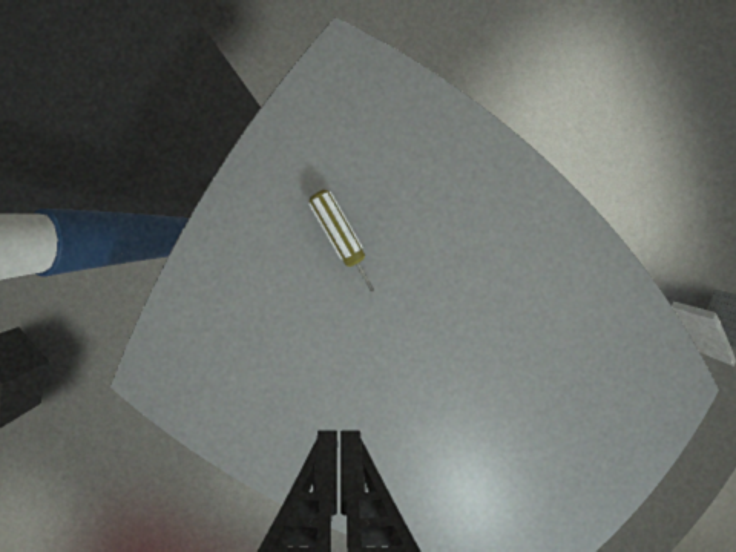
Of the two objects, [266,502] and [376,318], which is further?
[266,502]

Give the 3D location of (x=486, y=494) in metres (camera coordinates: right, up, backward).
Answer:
(0.169, -0.294, -0.385)

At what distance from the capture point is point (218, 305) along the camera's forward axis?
0.335 meters

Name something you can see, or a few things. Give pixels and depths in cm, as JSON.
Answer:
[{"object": "screwdriver", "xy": [338, 230], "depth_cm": 31.0}]

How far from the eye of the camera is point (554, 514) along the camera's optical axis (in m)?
0.403

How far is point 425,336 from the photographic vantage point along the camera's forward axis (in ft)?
1.150

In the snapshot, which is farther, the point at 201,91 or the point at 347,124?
the point at 201,91

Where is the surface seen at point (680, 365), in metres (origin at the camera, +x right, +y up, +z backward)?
(0.514, -0.143, -0.386)

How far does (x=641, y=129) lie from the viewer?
1203 millimetres

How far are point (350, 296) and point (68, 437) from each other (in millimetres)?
2049

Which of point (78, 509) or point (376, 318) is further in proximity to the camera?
point (78, 509)

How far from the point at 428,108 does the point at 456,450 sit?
0.387 metres

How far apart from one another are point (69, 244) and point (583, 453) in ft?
2.471

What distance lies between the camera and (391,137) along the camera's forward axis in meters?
0.324

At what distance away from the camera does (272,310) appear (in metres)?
0.338

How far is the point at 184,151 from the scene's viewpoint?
0.804 metres

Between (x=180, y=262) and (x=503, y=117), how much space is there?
1.264 meters

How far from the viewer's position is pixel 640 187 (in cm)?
123.4
